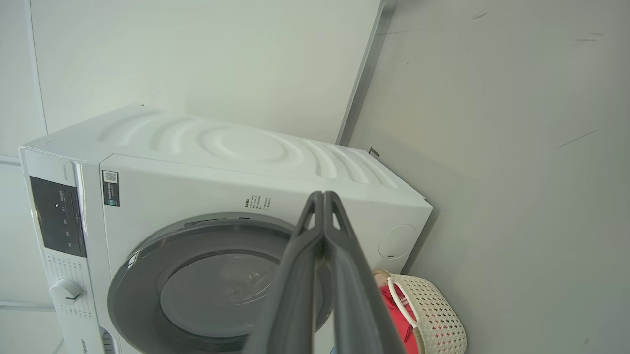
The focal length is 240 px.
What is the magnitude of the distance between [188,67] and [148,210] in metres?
0.62

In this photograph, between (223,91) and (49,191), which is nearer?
(49,191)

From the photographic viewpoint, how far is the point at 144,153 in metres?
0.42

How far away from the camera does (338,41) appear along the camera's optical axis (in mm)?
867

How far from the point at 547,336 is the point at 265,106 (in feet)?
3.19

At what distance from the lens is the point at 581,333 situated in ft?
1.01

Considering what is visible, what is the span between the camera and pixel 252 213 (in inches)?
18.17

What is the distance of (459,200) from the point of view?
56.0cm

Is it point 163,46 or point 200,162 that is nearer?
point 200,162

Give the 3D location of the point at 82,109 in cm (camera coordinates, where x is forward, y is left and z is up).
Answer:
(79.7, 78.8, 28.8)

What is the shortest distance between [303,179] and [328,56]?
2.031 ft

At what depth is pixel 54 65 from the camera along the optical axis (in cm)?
72.1

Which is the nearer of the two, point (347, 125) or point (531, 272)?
point (531, 272)

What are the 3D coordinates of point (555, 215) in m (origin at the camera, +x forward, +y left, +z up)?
(0.374, -0.387, -0.035)

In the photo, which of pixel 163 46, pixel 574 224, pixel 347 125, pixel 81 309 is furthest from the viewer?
pixel 347 125

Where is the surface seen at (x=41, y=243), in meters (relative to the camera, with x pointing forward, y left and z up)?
(0.407, 0.484, -0.088)

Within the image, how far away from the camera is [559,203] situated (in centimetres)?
37.3

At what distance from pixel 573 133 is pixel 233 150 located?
0.61m

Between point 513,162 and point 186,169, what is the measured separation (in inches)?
23.82

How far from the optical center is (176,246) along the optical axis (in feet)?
1.34

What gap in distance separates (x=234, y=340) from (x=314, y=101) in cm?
84.7

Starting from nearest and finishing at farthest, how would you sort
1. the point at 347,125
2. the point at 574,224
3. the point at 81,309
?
1. the point at 574,224
2. the point at 81,309
3. the point at 347,125

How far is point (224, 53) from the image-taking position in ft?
2.68
